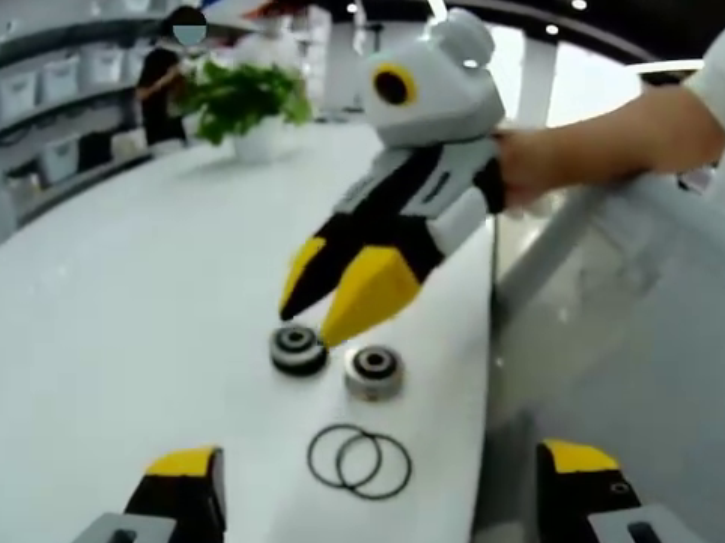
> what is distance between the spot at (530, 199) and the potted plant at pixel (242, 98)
about 72.8cm
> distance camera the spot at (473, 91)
about 13.9cm
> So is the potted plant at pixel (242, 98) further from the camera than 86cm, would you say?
no
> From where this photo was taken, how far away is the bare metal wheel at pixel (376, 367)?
about 20.3cm
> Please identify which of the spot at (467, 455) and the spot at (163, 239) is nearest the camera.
the spot at (467, 455)
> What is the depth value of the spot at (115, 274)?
about 32.6cm
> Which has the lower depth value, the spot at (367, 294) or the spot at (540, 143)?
the spot at (367, 294)
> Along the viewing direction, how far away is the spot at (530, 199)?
about 21.1cm
